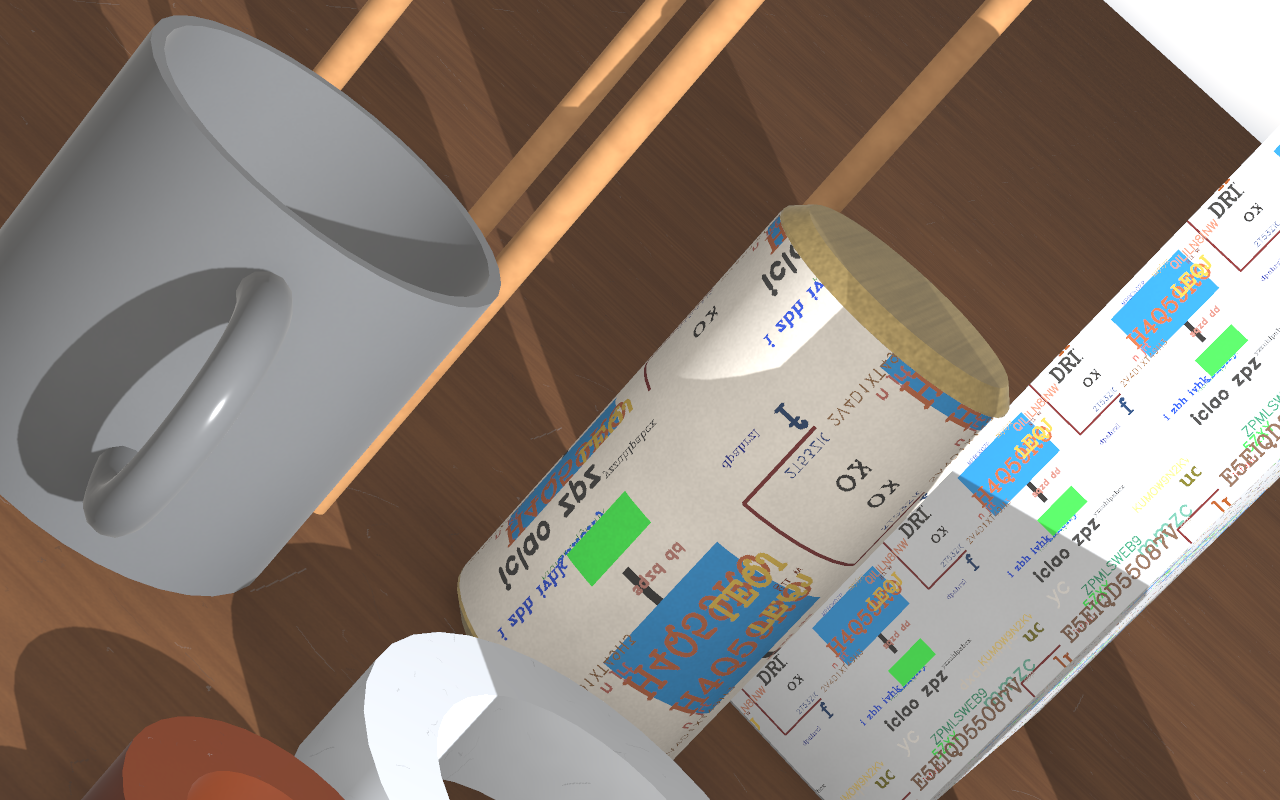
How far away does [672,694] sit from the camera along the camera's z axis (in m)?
0.510

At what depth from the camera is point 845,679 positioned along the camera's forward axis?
0.587 metres

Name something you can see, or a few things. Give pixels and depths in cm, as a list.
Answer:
- can (739,476): 48.9 cm

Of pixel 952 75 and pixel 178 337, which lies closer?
pixel 178 337

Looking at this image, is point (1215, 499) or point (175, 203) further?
point (1215, 499)

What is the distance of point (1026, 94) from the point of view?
2279 mm

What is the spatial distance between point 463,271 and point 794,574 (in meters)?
0.097

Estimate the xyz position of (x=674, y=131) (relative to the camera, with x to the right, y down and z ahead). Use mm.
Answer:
(16, -124, 1070)

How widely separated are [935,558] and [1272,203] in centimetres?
11.8

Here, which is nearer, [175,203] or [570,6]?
[175,203]

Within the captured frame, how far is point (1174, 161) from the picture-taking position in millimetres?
2889

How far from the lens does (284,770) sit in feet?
1.287

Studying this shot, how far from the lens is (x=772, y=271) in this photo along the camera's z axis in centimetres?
49.0

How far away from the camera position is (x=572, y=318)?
75.4 cm

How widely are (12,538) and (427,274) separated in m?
0.105

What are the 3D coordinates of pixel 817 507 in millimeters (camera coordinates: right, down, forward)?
(37, 23, 490)

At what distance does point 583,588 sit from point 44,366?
0.131 meters

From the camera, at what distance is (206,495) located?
17.24 inches
